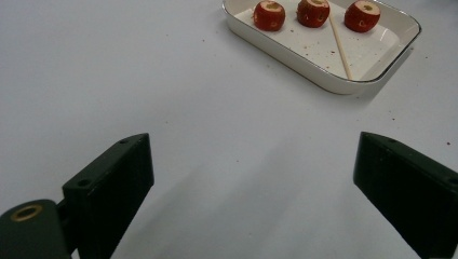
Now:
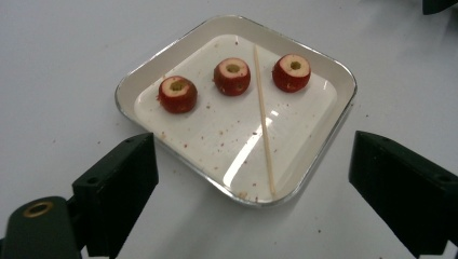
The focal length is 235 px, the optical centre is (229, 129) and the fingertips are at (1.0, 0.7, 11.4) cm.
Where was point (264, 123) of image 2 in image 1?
[340, 46]
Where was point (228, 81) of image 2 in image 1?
[313, 9]
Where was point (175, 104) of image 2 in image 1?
[270, 19]
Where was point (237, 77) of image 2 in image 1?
[321, 6]
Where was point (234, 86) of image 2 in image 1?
[317, 16]
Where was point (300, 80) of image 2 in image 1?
[372, 17]
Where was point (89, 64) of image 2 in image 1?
out of view
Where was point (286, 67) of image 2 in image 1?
[361, 7]
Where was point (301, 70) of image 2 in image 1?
[373, 11]
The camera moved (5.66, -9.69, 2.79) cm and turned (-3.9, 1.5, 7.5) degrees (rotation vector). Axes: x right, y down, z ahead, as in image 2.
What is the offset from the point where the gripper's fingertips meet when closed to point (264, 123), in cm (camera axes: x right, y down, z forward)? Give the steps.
Match in image 1: (340, 46)
Lens distortion: small
With the camera's turn undone = (340, 46) rotated by (3.9, -1.5, -7.5) degrees = (323, 15)
Shift in y = 15 - 123 = -108 px
Pixels from centre = 15 - 129 = -114 px
Depth = (focal length * move down - pixels from centre * move ahead) / shift = (235 * (-9.69) - (-114) * 2.79) / (-108) = (-2277.15 - (-318.06)) / (-108) = -1959.09 / (-108) = 18.1 cm
Right of the camera = (x - centre x) * depth / focal length = (264 - 229) * 18.1 / 235 = 2.7 cm
Down from the camera = (y - centre y) * depth / focal length = (123 - 129) * 18.1 / 235 = -0.5 cm
From the fingertips = (right, down, depth) - fingertips = (2.7, -0.5, 18.1) - (1.0, 0.7, 11.4) = (1.7, -1.2, 6.7) cm
Between the fingers? no
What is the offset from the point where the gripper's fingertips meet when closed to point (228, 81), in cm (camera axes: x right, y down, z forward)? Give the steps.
Match in image 1: (313, 9)
Lens distortion: small
With the camera's turn undone = (313, 9) rotated by (3.9, -1.5, -7.5) degrees = (291, -21)
Shift in y = -21 - 81 = -102 px
Pixels from centre = -21 - 129 = -150 px
Depth = (focal length * move down - pixels from centre * move ahead) / shift = (235 * (-9.69) - (-150) * 2.79) / (-102) = (-2277.15 - (-418.5)) / (-102) = -1858.65 / (-102) = 18.2 cm
Right of the camera = (x - centre x) * depth / focal length = (228 - 229) * 18.2 / 235 = -0.1 cm
Down from the camera = (y - centre y) * depth / focal length = (81 - 129) * 18.2 / 235 = -3.7 cm
From the fingertips = (right, down, depth) - fingertips = (-0.1, -3.7, 18.2) - (1.0, 0.7, 11.4) = (-1.1, -4.4, 6.8) cm
Between the fingers? no
